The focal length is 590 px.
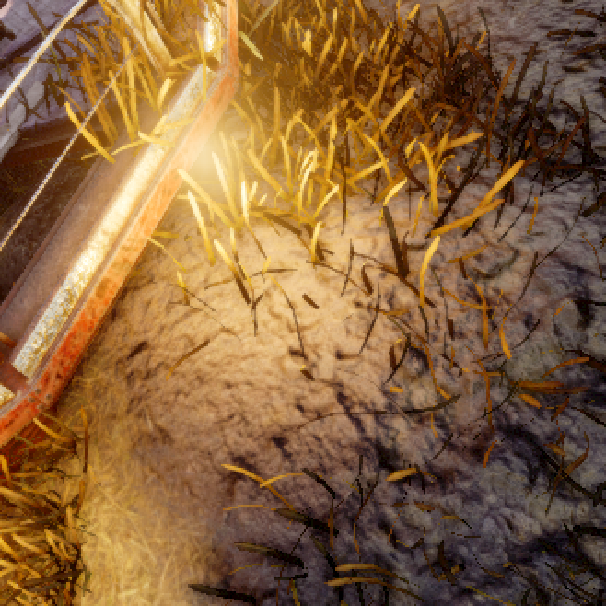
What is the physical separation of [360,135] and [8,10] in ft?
12.9

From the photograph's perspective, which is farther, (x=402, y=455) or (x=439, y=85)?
(x=439, y=85)

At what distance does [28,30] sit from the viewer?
5206 mm

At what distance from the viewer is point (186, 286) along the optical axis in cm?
324

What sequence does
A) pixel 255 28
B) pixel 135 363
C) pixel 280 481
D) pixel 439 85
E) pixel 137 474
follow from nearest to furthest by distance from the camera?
pixel 280 481 < pixel 137 474 < pixel 135 363 < pixel 439 85 < pixel 255 28

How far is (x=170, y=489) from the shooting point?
282 centimetres

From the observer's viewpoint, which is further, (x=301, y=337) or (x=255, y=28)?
(x=255, y=28)

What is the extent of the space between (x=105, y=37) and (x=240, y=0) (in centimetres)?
173

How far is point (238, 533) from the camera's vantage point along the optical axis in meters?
2.59

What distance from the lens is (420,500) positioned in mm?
2349

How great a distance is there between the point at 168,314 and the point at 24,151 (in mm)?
1893

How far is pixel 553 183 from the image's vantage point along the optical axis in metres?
3.27

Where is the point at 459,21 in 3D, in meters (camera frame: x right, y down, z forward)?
(1.11, -1.96, 4.74)

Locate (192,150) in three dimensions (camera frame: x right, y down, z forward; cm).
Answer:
(-61, -79, 336)

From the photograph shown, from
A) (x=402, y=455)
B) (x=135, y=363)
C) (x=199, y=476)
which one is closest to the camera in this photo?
(x=402, y=455)

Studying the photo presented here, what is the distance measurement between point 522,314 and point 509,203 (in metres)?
0.71

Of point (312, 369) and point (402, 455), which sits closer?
point (402, 455)

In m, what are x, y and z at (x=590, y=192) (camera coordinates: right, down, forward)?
(1.42, -0.51, 3.17)

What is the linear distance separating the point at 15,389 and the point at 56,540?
106 cm

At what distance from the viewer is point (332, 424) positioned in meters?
2.57

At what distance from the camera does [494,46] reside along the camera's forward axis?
440 centimetres

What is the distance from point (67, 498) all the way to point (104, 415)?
54 centimetres

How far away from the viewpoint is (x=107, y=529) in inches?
116
